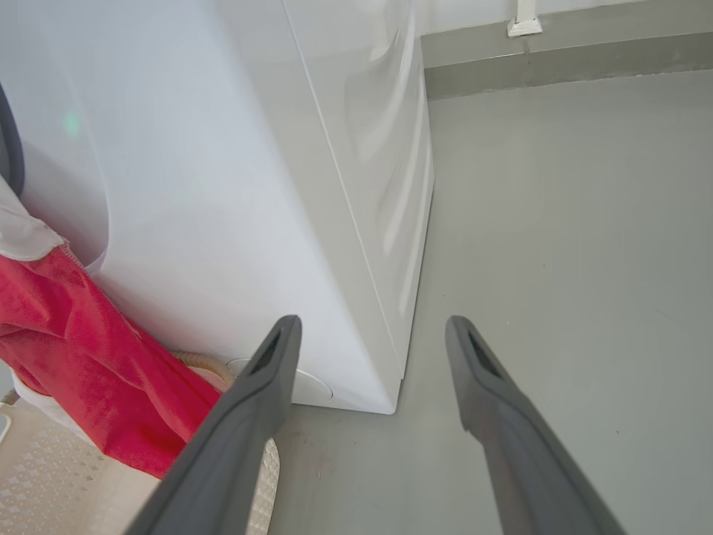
Estimate the camera's range to pixel column 418, row 78.
a) 26.6 cm
b) 42.4 cm
Answer:
b)
Please report the distance between the lens and pixel column 642, row 195.
a) 99.1 cm
b) 46.2 cm
Answer:
b)
How far off is pixel column 642, row 414 from pixel column 131, row 99?
a) 67.2 cm
b) 42.9 cm
Answer:
b)
Does the camera see pixel column 131, row 99 from a shorter distance than pixel column 565, row 353?
a) Yes
b) No
Answer:
a)
How far is it from pixel column 565, row 353 over to pixel column 4, row 310?
a) 81.6 cm
b) 47.2 cm
c) 15.8 cm
d) 27.3 cm
Answer:
b)
how far away is pixel column 612, row 182 from the camera in this shot
a) 48.9 cm
b) 98.1 cm
c) 34.6 cm
d) 69.3 cm
Answer:
a)
